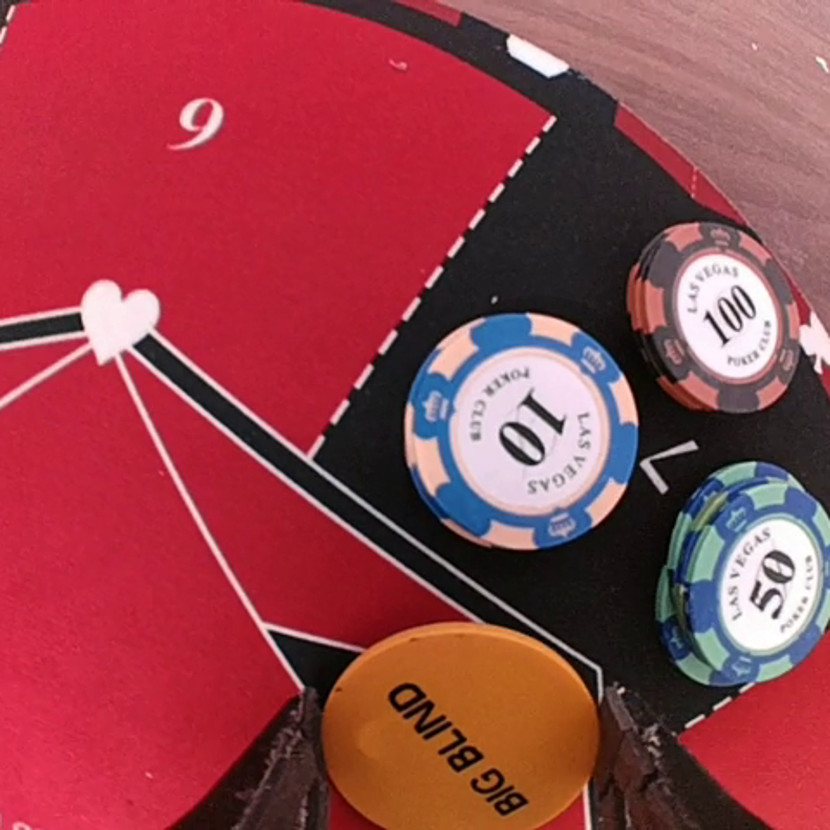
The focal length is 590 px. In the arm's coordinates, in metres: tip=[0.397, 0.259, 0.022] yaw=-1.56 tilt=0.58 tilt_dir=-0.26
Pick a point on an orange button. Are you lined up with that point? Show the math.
Orange button: at (459, 725)
Where the gripper would land: (464, 724)
Error right in the picture: about -0.001 m
Error up in the picture: about 0.000 m
Picture right, in the arm's axes = (cos(yaw), sin(yaw)) = (cos(-1.56), sin(-1.56)) = (0.011, -1.000)
Picture up, in the arm's axes = (-sin(yaw), cos(yaw)) = (1.000, 0.011)
Move = error right * picture right + error up * picture up = -0.001 * (0.011, -1.000) + 0.000 * (1.000, 0.011) = (0.000, 0.001) m
Target = tip + move = (0.397, 0.259) + (0.000, 0.001) = (0.397, 0.260) m
Distance to move = sqrt(0.000^2 + 0.001^2) = 0.001 m
Lined up (within 0.02 m)? 0.001 < 0.02, so yes
